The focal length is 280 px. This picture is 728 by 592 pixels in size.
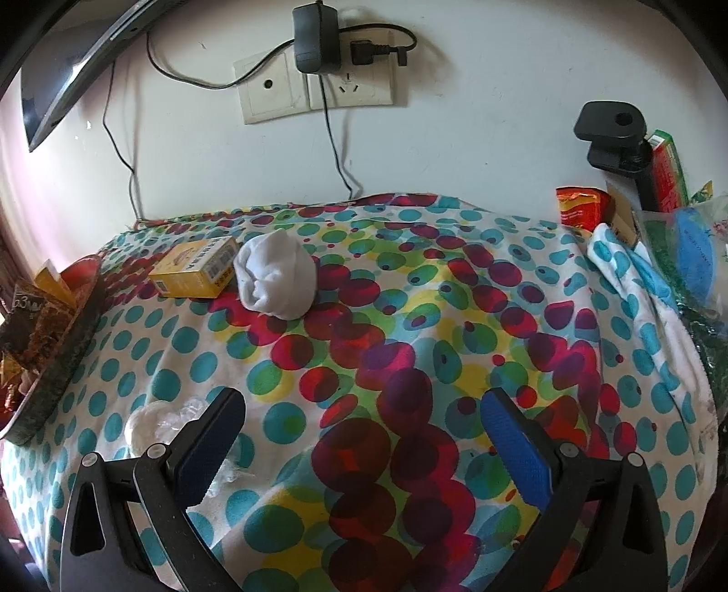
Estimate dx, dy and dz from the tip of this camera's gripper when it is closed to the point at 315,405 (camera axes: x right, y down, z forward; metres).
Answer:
(-0.027, 0.015, 0.016)

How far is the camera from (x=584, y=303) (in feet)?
0.508

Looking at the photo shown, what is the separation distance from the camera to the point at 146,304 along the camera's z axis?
0.226m

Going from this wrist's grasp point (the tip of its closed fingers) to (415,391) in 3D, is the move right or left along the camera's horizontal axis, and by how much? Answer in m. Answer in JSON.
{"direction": "right", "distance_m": 0.025}

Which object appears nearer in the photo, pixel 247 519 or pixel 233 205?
pixel 247 519

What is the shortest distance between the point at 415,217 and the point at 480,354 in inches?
6.73

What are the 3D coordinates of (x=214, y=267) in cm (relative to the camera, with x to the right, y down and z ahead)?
(-12.0, -3.4, 20.3)

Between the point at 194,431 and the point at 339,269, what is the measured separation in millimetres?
173

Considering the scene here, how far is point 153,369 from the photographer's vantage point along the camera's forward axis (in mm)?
168

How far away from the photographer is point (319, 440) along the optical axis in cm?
11.2

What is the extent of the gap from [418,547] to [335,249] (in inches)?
9.11

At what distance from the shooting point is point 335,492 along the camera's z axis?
99 millimetres

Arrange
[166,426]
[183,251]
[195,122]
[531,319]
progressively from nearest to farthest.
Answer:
1. [166,426]
2. [531,319]
3. [183,251]
4. [195,122]

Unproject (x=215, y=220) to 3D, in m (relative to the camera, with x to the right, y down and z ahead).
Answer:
(-0.205, -0.124, 0.337)

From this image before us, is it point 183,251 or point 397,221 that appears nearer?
point 183,251

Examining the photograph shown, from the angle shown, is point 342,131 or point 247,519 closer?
point 247,519

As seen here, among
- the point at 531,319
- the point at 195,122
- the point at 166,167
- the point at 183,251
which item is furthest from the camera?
the point at 166,167

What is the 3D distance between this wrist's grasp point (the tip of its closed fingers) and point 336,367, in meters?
0.036

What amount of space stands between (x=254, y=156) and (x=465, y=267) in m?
0.275

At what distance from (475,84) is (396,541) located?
34.8 cm

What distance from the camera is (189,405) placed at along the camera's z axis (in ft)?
0.484

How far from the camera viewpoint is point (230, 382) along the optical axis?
6.23 inches

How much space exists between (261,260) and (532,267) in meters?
0.217

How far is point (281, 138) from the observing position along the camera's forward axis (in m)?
0.268

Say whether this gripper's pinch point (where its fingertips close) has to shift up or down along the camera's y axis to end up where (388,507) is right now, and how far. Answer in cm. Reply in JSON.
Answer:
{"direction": "down", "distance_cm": 5.2}

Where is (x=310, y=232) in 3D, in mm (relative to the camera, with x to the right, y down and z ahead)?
(-55, -79, 277)

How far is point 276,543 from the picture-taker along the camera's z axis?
0.081m
